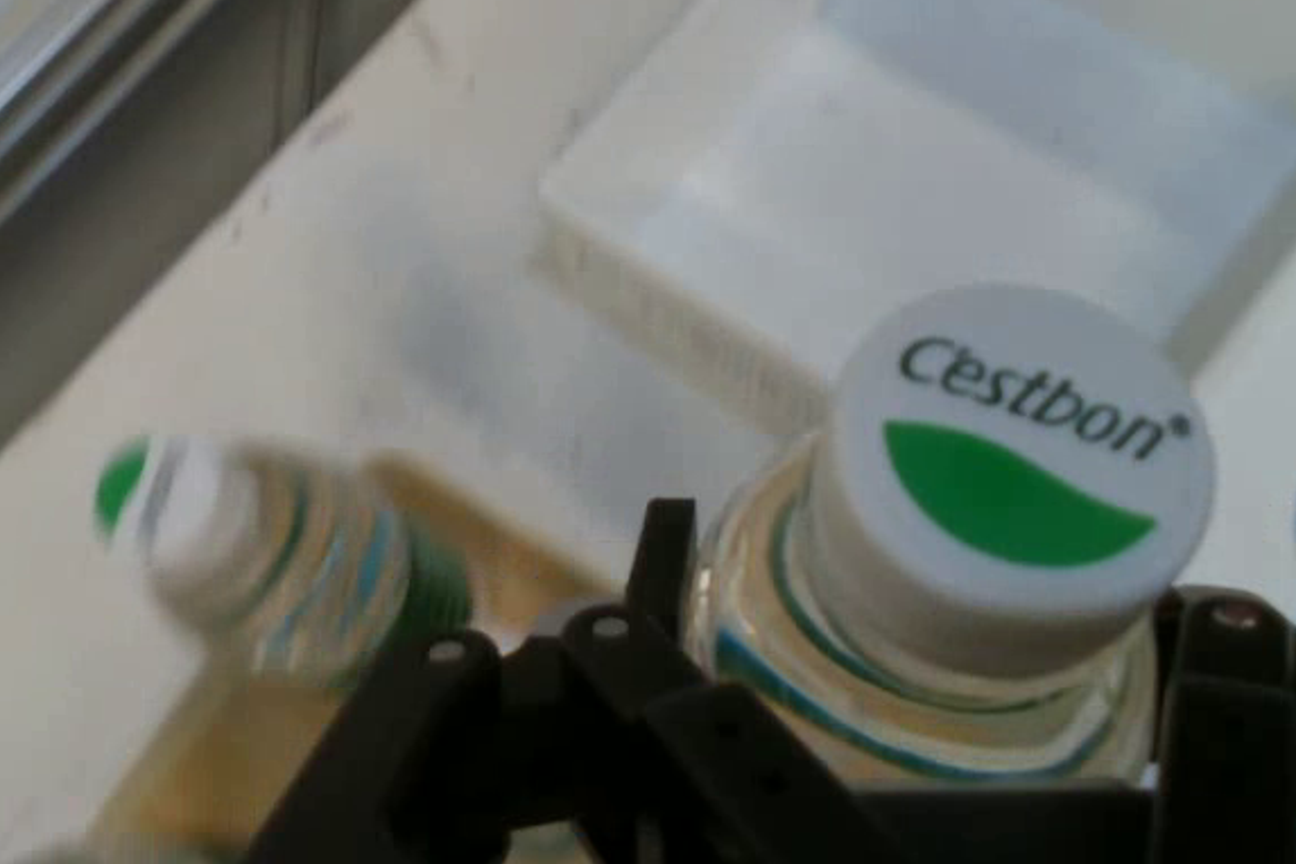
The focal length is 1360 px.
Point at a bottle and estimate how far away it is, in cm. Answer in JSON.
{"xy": [277, 553], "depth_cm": 31.5}
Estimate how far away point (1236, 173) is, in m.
0.47
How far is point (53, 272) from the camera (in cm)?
78.5
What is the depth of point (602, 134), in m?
0.45
